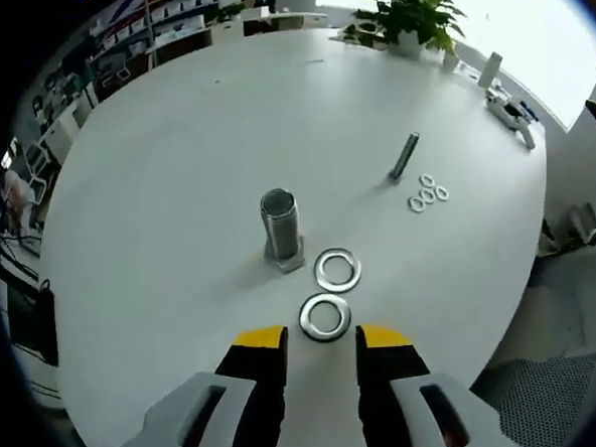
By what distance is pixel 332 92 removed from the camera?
305 millimetres

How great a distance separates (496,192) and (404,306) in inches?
9.41

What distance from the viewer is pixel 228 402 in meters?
0.045

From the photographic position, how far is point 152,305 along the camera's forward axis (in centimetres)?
14.2

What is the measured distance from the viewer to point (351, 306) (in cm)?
14.4

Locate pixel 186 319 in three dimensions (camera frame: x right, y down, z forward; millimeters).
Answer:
(-89, 73, 138)

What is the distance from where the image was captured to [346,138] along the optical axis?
0.777 ft

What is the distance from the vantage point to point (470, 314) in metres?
0.130

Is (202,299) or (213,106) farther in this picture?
(213,106)

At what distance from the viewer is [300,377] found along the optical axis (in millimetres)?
119

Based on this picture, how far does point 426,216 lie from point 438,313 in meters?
0.094

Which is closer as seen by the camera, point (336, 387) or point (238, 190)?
point (336, 387)

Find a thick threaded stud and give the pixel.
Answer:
(281, 229)

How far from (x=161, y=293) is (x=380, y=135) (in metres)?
0.296

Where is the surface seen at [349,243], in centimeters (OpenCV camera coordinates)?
(4.2, 1.6, 16.9)

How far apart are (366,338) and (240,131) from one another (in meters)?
0.258

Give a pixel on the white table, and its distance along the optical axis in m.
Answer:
(184, 138), 0.248 m

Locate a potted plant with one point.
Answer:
[411, 9]

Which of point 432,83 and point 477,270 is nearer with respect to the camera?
point 477,270

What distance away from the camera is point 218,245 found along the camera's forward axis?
6.67 inches

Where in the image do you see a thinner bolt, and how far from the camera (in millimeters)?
(404, 155), 173 millimeters
